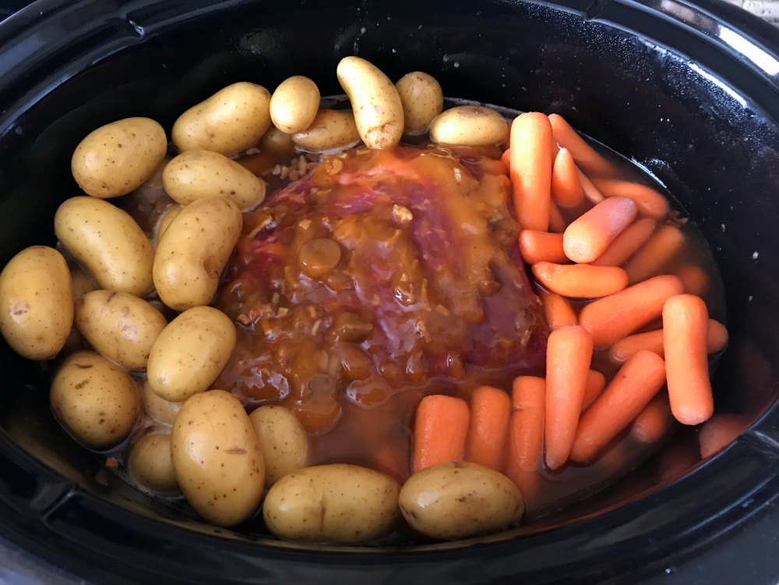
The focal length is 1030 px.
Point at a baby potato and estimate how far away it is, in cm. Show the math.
Location: (217, 459)
Endpoints: (203, 393), (233, 524)
Span in pixels = sqrt((233 - 203)^2 + (524 - 393)^2) = 134 px
True span ≈ 4.5 cm
Distance from the camera = focal length * true span / span in pixels = 1030 * 4.5 / 134 = 34.6 cm
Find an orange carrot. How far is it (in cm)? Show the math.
Location: (564, 389)
Endpoints: (555, 469), (572, 325)
Span in pixels = sqrt((572 - 555)^2 + (469 - 325)^2) = 145 px
True span ≈ 5.6 cm
Distance from the camera = focal length * true span / span in pixels = 1030 * 5.6 / 145 = 39.8 cm
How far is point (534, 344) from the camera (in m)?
0.419
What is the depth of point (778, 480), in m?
0.315
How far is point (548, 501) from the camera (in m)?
0.387
